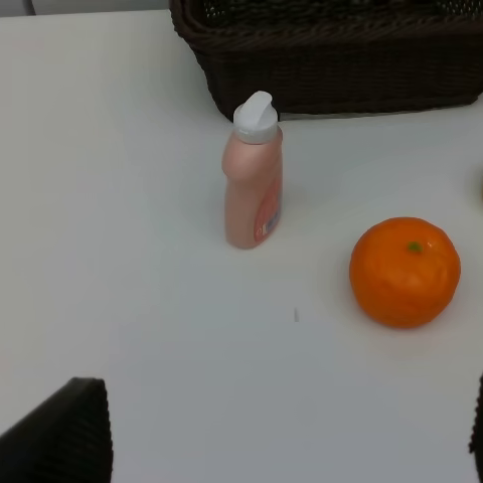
Prompt: Scanning the photo bottom row first and moving up, which gets encountered later, the pink bottle at x=253, y=158 or the orange at x=405, y=262? Format: JSON
Response: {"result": "the pink bottle"}

Prompt: Which of the two gets the larger horizontal pixel coordinate, the pink bottle at x=253, y=158 or the orange at x=405, y=262? Format: JSON
Response: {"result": "the orange"}

Prompt: Which way would you flick the pink bottle at x=253, y=158, left or right from the camera's view, to widen its gap to the orange at x=405, y=262? Format: JSON
Response: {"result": "left"}

